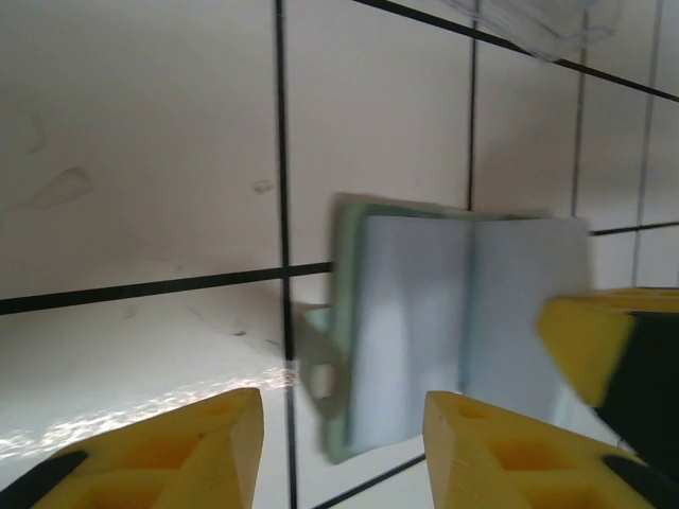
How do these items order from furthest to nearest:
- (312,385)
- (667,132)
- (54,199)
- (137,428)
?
1. (667,132)
2. (312,385)
3. (54,199)
4. (137,428)

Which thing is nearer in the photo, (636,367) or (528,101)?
(636,367)

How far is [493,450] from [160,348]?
0.329ft

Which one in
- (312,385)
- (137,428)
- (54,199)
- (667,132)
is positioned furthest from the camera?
(667,132)

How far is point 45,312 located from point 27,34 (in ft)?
0.229

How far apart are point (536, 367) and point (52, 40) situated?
20.6 centimetres

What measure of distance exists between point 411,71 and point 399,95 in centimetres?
1.2

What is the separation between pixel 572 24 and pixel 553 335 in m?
0.188

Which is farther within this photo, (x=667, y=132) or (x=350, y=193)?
(x=667, y=132)

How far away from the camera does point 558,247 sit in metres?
0.183

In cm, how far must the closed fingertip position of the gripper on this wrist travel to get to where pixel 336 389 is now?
7.3

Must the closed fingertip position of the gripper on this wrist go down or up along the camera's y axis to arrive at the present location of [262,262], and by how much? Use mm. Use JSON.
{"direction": "up", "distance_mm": 32}

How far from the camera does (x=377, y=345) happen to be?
16.7 centimetres

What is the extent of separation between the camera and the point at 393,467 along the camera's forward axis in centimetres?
19.3

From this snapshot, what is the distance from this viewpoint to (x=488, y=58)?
0.198 m

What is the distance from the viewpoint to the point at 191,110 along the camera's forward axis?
0.126 meters

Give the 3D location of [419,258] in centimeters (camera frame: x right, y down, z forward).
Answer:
(3.5, 0.0, 17.9)

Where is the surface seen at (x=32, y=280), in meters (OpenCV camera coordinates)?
(-0.079, 0.006, 0.108)

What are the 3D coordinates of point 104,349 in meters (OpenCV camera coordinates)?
(-0.067, 0.027, 0.120)

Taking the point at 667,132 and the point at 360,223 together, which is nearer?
the point at 360,223

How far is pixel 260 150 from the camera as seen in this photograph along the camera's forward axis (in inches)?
5.49

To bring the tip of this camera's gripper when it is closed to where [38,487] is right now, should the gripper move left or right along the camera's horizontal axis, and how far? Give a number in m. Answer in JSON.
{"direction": "left", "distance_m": 0.042}

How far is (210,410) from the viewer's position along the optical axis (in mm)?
80

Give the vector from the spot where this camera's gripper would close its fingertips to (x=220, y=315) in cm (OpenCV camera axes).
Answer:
(-4.0, -1.5, 4.4)

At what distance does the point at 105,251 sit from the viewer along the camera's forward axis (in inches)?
4.61

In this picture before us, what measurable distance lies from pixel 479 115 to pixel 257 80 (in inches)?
4.45

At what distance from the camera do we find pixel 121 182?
11.7cm
